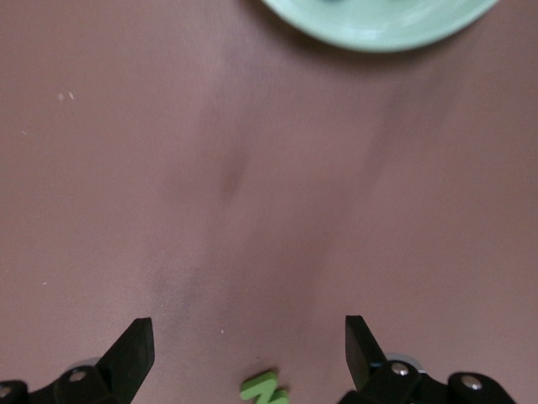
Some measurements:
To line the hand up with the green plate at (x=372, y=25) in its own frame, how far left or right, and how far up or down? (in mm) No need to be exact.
73mm to the right and 163mm up.
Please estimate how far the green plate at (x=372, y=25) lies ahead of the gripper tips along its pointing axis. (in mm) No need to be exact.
51mm.
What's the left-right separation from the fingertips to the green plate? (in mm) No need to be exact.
73mm to the right.
